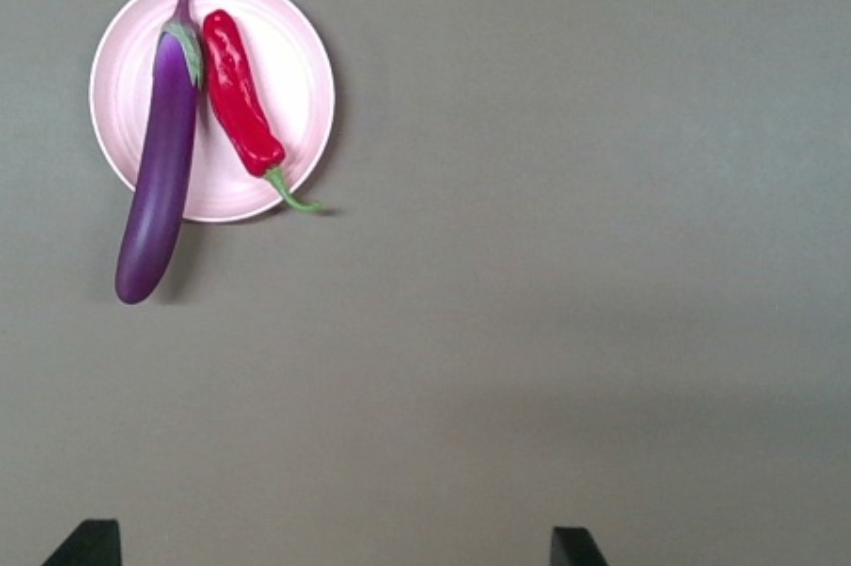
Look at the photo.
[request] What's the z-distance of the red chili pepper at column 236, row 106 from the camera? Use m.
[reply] 0.580 m
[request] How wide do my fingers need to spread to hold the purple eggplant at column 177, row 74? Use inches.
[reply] 1.4 in
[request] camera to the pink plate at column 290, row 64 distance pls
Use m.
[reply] 0.603 m
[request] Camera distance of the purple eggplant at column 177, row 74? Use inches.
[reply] 22.5 in
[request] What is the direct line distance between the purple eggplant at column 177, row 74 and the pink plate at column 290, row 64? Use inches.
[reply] 3.6 in
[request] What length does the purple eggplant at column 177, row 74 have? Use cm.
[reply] 23.1 cm
